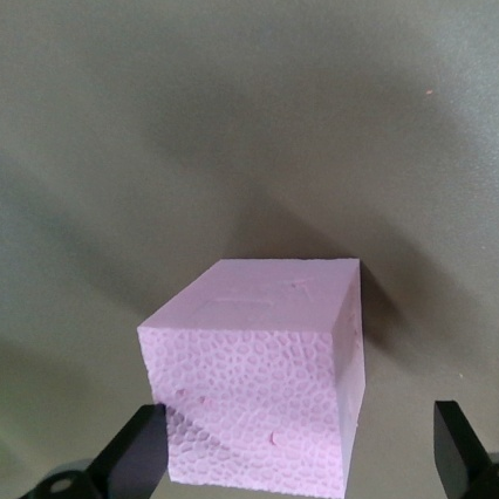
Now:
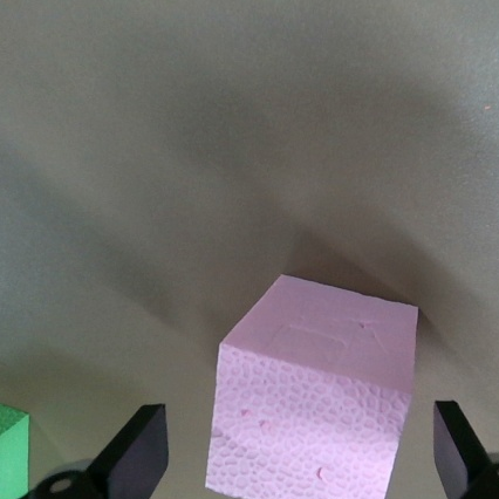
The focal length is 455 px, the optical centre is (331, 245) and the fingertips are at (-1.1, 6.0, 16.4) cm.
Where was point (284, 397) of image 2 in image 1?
[212, 366]
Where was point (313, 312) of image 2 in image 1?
[244, 283]
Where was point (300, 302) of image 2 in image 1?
[233, 278]
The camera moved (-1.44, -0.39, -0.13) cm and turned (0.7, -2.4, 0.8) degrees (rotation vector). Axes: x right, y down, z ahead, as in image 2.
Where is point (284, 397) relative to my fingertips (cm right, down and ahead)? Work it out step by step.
Match in image 1: (212, 366)
Lens distortion: small
Corrected for the turn = (212, 366) rotated by (-0.7, 2.4, -0.8) degrees = (234, 372)
Disparity in x = 234 - 284 = -50 px
Pixels from centre = 234 - 331 = -97 px
Depth = (focal length · move right - pixels from centre · move ahead) / disparity = (455 · (-1.44) - (-97) · (-0.13)) / (-50) = (-655.2 - 12.61) / (-50) = -667.81 / (-50) = 13.4 cm
Right of the camera = (x - centre x) · depth / focal length = (284 - 331) · 13.4 / 455 = -1.4 cm
Down from the camera = (y - centre y) · depth / focal length = (397 - 245) · 13.4 / 455 = 4.5 cm
From the fingertips = (right, down, depth) - fingertips = (-1.4, 4.5, 13.4) - (-1.1, 6.0, 16.4) = (-0.3, -1.5, -3.0) cm
If I closed now, would that point be between the fingertips? no
